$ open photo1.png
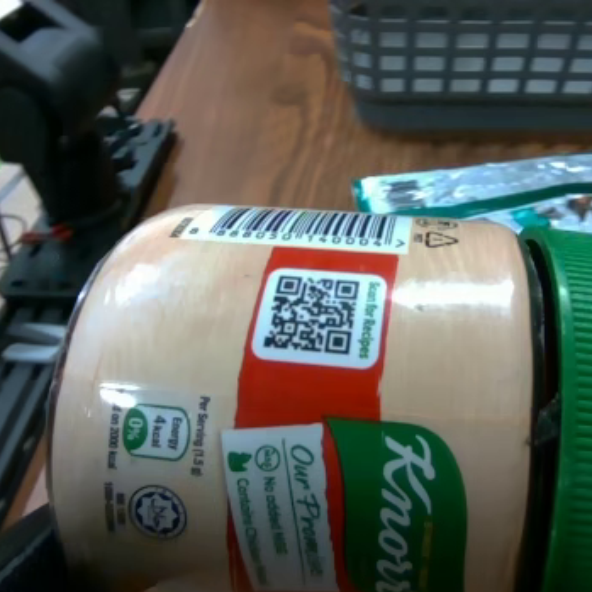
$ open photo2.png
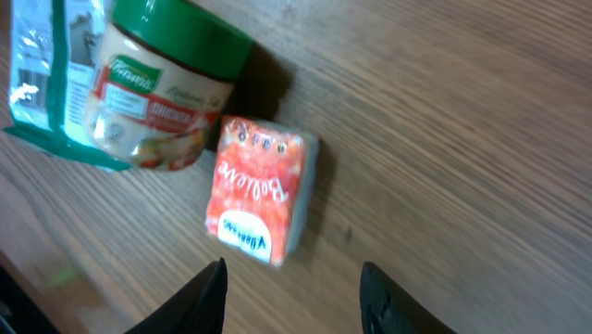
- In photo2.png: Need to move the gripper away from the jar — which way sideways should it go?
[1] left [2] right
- 2
